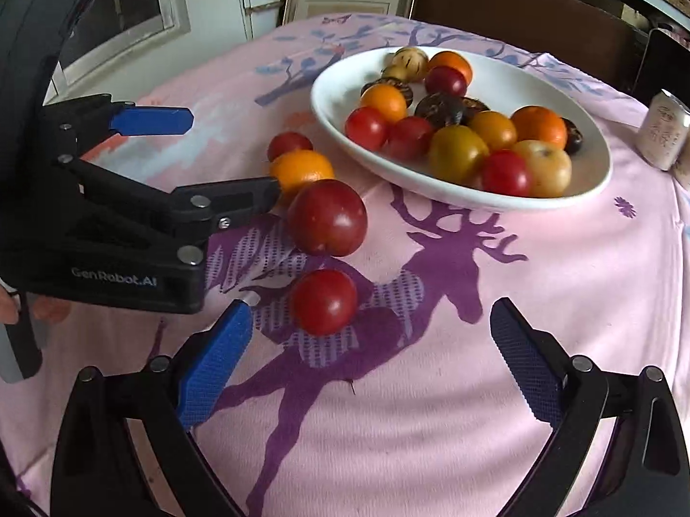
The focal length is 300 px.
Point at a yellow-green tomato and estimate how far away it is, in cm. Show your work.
Position in the image: (457, 153)
Endpoints: (431, 141), (480, 168)
Apparent size = √((480 − 431)² + (168 − 141)²) = 56 px
Real size ≈ 3.2 cm
Distance = focal length × real size ÷ apparent size = 300 × 3.2 ÷ 56 = 17.1 cm
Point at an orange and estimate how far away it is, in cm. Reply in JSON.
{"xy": [535, 123], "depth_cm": 17.7}
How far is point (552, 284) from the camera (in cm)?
14.4
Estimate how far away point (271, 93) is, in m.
0.277
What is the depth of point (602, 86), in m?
0.366
